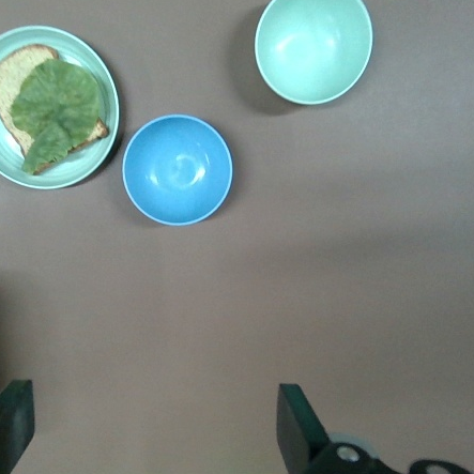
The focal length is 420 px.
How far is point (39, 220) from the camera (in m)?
0.581
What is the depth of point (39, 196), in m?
0.574
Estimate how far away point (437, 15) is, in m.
0.516
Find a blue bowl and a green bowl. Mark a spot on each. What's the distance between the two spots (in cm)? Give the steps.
Blue bowl: at (177, 169), depth ≈ 55.1 cm
Green bowl: at (315, 35), depth ≈ 51.3 cm
Difference across the image ≈ 23.5 cm
Depth difference = 55.1 - 51.3 = 3.8 cm
Total distance = √(difference across the image² + depth difference²) = √(23.5² + 3.8²) = 23.8 cm
